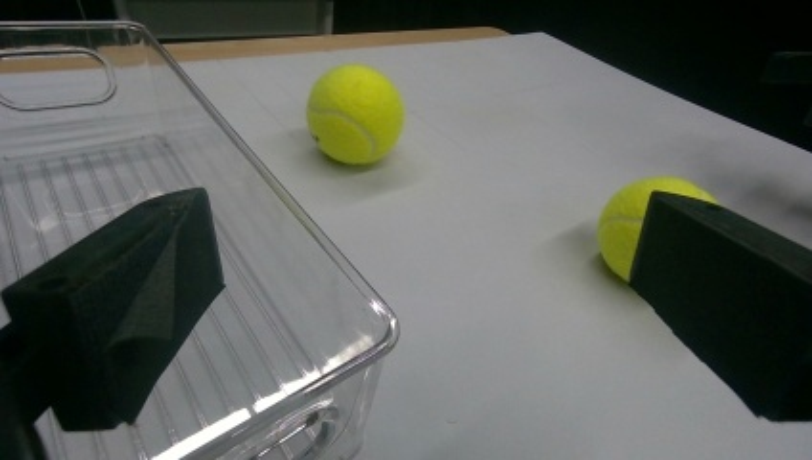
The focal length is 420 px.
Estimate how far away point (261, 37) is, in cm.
154.8
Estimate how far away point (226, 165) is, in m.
0.19
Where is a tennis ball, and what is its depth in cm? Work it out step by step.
Position in the image: (353, 102)
Edge pixels: (355, 66), (355, 163)
Size in pixels = 163 - 66 = 97 px
Actual size: about 6.3 cm
Distance from the camera = focal length * actual size / size in pixels = 420 * 6.3 / 97 = 27.3 cm
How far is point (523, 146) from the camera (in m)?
0.38
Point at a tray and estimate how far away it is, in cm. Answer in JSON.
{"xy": [117, 138], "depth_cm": 27.0}
